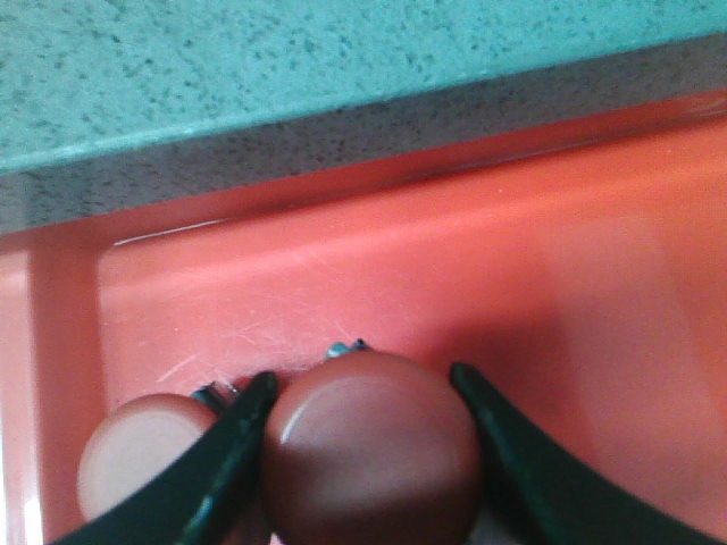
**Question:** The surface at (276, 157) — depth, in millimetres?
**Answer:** 163 millimetres.

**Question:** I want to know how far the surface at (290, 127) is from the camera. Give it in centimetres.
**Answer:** 14.8 centimetres.

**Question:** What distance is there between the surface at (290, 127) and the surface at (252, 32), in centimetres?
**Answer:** 2.7 centimetres.

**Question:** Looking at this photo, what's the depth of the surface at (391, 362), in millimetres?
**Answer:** 91 millimetres.

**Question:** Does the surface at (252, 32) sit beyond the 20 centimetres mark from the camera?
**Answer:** Nope.

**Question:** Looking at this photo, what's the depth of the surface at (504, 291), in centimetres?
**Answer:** 22.2 centimetres.

